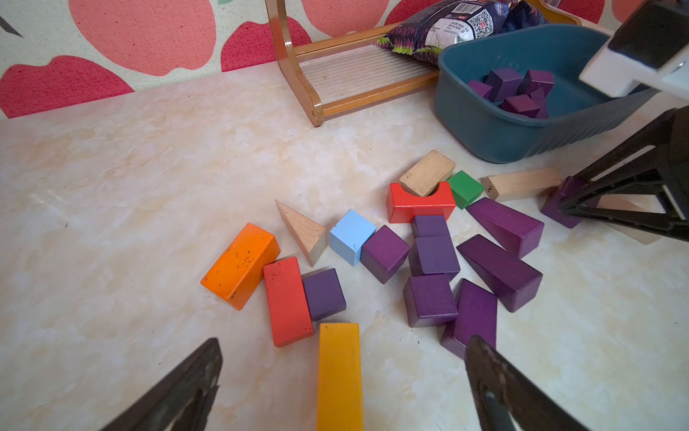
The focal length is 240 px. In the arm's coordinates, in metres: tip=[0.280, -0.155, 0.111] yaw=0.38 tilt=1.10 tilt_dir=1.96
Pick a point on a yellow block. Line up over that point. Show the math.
Yellow block: at (341, 403)
Going straight down, the gripper lands at: (342, 369)
Error right in the image ≈ 0.000 m
Error up in the image ≈ -0.017 m
Image right, in the arm's axes = (cos(yaw), sin(yaw)) = (cos(0.38), sin(0.38)) = (0.929, 0.371)
Image up, in the arm's axes = (-sin(yaw), cos(yaw)) = (-0.371, 0.929)
Move = error right × image right + error up × image up = 0.000 × (0.929, 0.371) + (-0.017) × (-0.371, 0.929) = (0.006, -0.016) m
Goal = tip + move = (0.280, -0.155) + (0.006, -0.016) = (0.286, -0.171) m
Distance to move = √(0.006² + (-0.016)²) = 0.017 m
Lined up to begin with (within 0.02 m)? 0.017 < 0.02, so yes
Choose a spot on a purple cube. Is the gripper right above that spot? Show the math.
Purple cube: at (477, 302)
Going straight down, the gripper lands at: (342, 369)
Error right in the image ≈ 0.107 m
Error up in the image ≈ 0.041 m
Image right, in the arm's axes = (cos(yaw), sin(yaw)) = (cos(0.38), sin(0.38)) = (0.929, 0.371)
Image up, in the arm's axes = (-sin(yaw), cos(yaw)) = (-0.371, 0.929)
Move = error right × image right + error up × image up = 0.107 × (0.929, 0.371) + 0.041 × (-0.371, 0.929) = (0.084, 0.078) m
Goal = tip + move = (0.280, -0.155) + (0.084, 0.078) = (0.364, -0.077) m
Distance to move = √(0.084² + 0.078²) = 0.115 m
Lined up (within 0.02 m)? 0.115 ≥ 0.02, so no
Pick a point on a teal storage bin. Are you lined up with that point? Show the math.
Teal storage bin: at (503, 137)
Going straight down, the gripper lands at: (342, 369)
Error right in the image ≈ 0.171 m
Error up in the image ≈ 0.191 m
Image right, in the arm's axes = (cos(yaw), sin(yaw)) = (cos(0.38), sin(0.38)) = (0.929, 0.371)
Image up, in the arm's axes = (-sin(yaw), cos(yaw)) = (-0.371, 0.929)
Move = error right × image right + error up × image up = 0.171 × (0.929, 0.371) + 0.191 × (-0.371, 0.929) = (0.088, 0.241) m
Goal = tip + move = (0.280, -0.155) + (0.088, 0.241) = (0.368, 0.086) m
Distance to move = √(0.088² + 0.241²) = 0.257 m
Lined up (within 0.02 m)? 0.257 ≥ 0.02, so no
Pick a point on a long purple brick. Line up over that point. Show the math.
Long purple brick: at (513, 280)
Going straight down, the gripper lands at: (342, 369)
Error right in the image ≈ 0.137 m
Error up in the image ≈ 0.055 m
Image right, in the arm's axes = (cos(yaw), sin(yaw)) = (cos(0.38), sin(0.38)) = (0.929, 0.371)
Image up, in the arm's axes = (-sin(yaw), cos(yaw)) = (-0.371, 0.929)
Move = error right × image right + error up × image up = 0.137 × (0.929, 0.371) + 0.055 × (-0.371, 0.929) = (0.107, 0.102) m
Goal = tip + move = (0.280, -0.155) + (0.107, 0.102) = (0.387, -0.053) m
Distance to move = √(0.107² + 0.102²) = 0.148 m
Lined up to begin with (within 0.02 m)? 0.148 ≥ 0.02, so no
